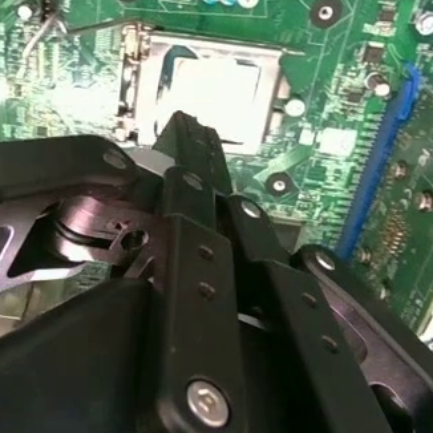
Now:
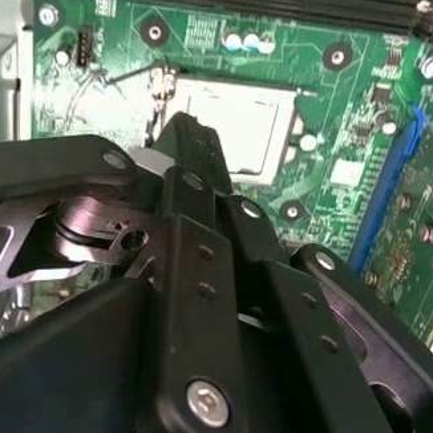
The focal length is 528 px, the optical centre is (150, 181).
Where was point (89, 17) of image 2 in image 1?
out of view
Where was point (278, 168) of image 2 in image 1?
[262, 136]
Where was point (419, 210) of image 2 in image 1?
[414, 178]
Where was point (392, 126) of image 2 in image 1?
[385, 88]
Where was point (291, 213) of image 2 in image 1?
[278, 186]
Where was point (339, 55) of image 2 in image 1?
[327, 10]
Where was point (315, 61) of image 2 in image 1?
[301, 17]
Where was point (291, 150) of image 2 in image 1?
[277, 116]
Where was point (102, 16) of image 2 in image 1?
out of view
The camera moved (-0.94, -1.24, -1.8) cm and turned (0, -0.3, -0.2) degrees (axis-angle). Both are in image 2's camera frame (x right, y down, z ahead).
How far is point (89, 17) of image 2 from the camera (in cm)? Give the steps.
Same point in image 1: out of view, so can't triangulate
Depth by eye ≈ 21.3 cm
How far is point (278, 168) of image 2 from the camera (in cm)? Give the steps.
Same point in image 1: (262, 136)
Lens distortion: small
Corrected for the turn = (262, 136) rotated by (0, 0.3, 0.2) degrees = (265, 136)
Parallax in y = 136 - 168 = -32 px
Pixels from centre = 136 - 181 = -45 px
Depth = (focal length × move down - pixels from centre × move ahead) / parallax = (528 × (-1.24) - (-45) × (-1.8)) / (-32) = (-654.72 - 81) / (-32) = -735.72 / (-32) = 23.0 cm
